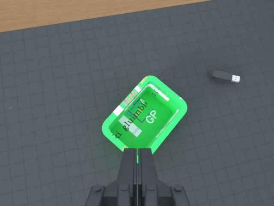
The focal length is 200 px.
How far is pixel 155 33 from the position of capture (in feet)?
1.007

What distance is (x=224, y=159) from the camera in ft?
0.890

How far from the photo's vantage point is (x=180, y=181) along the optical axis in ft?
0.856

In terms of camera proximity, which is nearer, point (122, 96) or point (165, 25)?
point (122, 96)

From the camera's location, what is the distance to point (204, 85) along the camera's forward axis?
0.294 meters

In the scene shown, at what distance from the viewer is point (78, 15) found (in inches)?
49.11

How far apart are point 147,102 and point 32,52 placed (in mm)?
181

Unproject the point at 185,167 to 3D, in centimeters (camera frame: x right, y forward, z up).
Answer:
(6.5, 26.5, -8.6)

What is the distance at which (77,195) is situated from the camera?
248mm

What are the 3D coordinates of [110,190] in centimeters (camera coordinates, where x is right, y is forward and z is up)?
(-1.5, 11.2, -4.9)

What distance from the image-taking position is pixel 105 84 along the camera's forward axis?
0.283 meters

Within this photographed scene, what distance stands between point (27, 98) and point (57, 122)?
5.5cm

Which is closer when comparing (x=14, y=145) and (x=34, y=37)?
(x=14, y=145)

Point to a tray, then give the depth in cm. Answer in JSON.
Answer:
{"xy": [144, 116], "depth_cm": 27.4}

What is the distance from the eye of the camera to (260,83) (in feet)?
0.985

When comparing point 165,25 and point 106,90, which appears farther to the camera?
point 165,25

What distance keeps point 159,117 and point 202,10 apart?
191 mm

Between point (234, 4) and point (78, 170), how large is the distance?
0.352m
